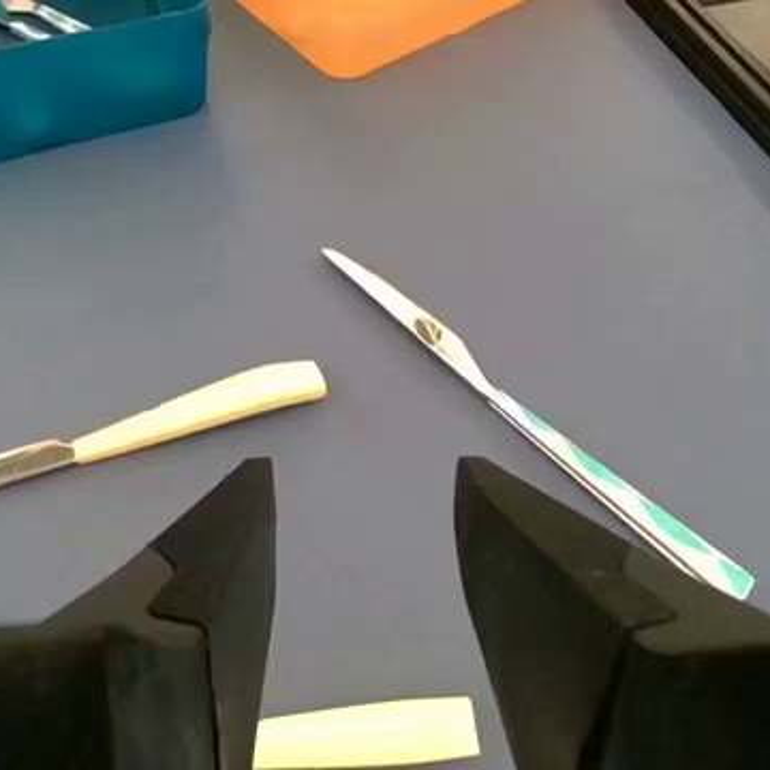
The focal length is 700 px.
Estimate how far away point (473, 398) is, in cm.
30.9
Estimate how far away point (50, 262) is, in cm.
35.1
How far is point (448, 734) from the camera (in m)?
0.232
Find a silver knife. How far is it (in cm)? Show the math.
Position in the image: (655, 525)
Endpoints: (323, 251), (745, 597)
Size in the image = sqrt((745 - 323)^2 + (597 - 251)^2) = 546 px
Real size ≈ 23.0 cm
Distance from the camera = focal length * real size / size in the image = 700 * 23.0 / 546 = 29.5 cm
